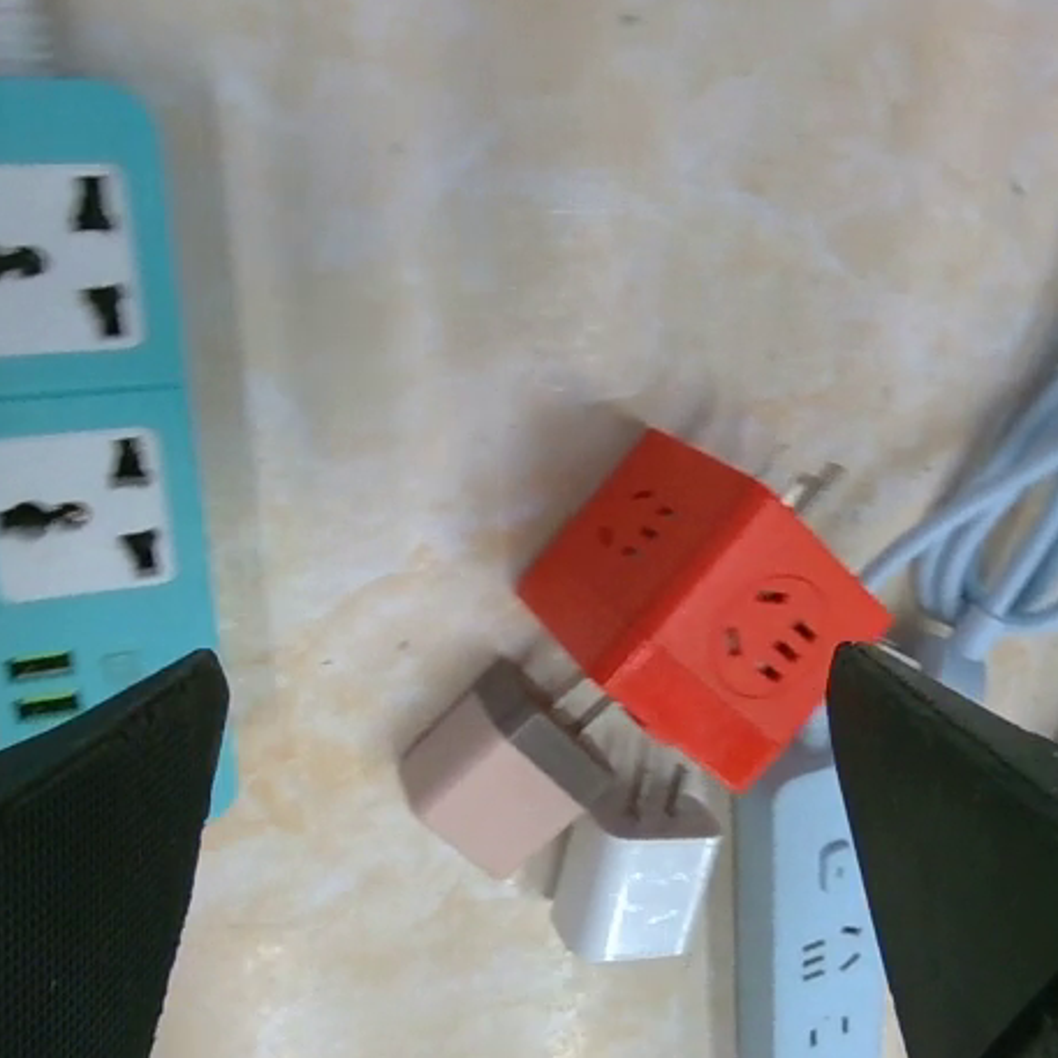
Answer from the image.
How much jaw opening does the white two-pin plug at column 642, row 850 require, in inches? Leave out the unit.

1.7

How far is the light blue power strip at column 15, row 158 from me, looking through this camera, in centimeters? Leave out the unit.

17.6

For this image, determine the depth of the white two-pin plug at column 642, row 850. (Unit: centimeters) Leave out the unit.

28.5

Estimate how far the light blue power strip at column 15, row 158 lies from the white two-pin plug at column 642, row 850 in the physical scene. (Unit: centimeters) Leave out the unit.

22.7

